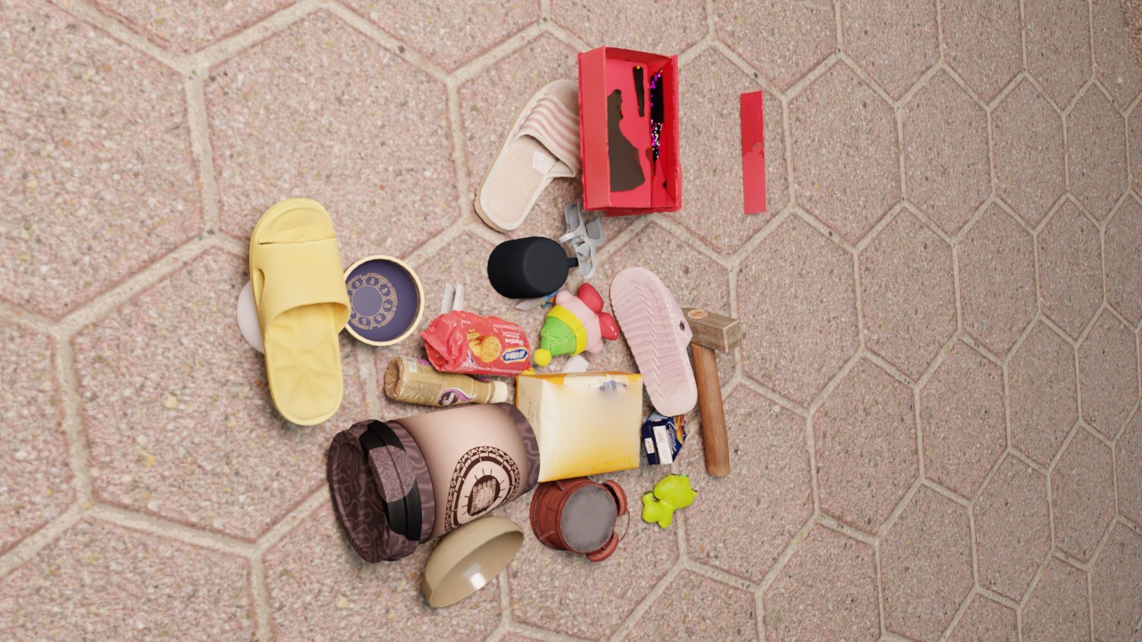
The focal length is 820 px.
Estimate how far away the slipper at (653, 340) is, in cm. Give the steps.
Edge pixels: (630, 267), (690, 411)
Actual size across the line of sight ≈ 23.8 cm
Size in pixels = √((690 - 630)² + (411 - 267)²) = 156 px
Depth = focal length × actual size / size in pixels = 820 × 23.8 / 156 = 125.1 cm
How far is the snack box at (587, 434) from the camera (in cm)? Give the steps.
Edge pixels: (515, 404), (643, 404)
Actual size across the line of sight ≈ 18.6 cm
Size in pixels = 643 - 515 = 128 px
Depth = focal length × actual size / size in pixels = 820 × 18.6 / 128 = 119.2 cm
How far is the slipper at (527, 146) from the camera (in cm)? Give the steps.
Edge pixels: (575, 83), (496, 231)
Actual size across the line of sight ≈ 24.1 cm
Size in pixels = √((575 - 496)² + (231 - 83)²) = 168 px
Depth = focal length × actual size / size in pixels = 820 × 24.1 / 168 = 117.6 cm
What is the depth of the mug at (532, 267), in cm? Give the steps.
Edge pixels: (487, 266), (578, 266)
Actual size across the line of sight ≈ 12.8 cm
Size in pixels = 578 - 487 = 91 px
Depth = focal length × actual size / size in pixels = 820 × 12.8 / 91 = 115.3 cm
